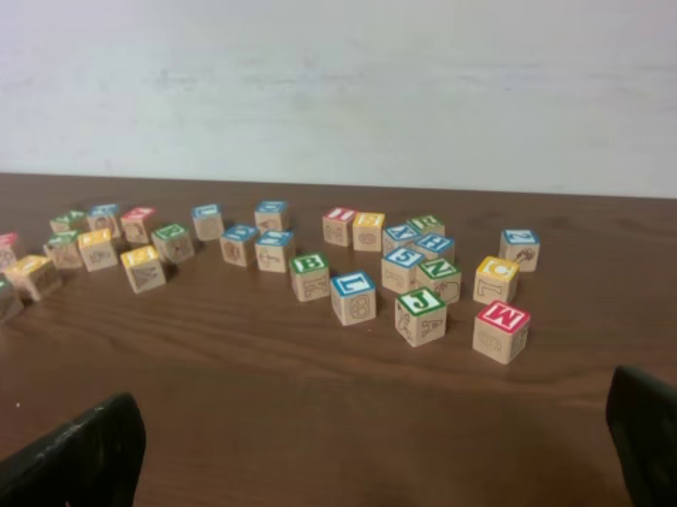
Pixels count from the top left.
Need to move the gripper toward the wooden block located at 500,323 — which way sideways should it go?
Answer:
right
So in this frame, is the yellow block located at 497,268 off to the left or the right of the gripper?
Answer:
right
